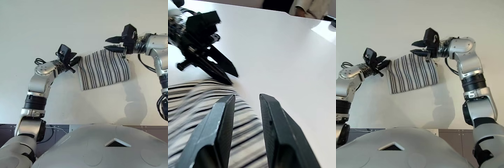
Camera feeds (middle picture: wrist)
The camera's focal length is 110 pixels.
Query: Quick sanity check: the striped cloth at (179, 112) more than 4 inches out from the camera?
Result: yep
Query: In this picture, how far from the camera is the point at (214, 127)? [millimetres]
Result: Somewhere near 59 millimetres.
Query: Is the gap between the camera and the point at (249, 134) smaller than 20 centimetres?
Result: yep
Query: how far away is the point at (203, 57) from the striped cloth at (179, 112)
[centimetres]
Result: About 10.4 centimetres.
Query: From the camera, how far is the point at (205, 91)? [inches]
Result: Looks like 7.5 inches.
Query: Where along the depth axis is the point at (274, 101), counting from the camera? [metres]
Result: Close to 0.078 metres.
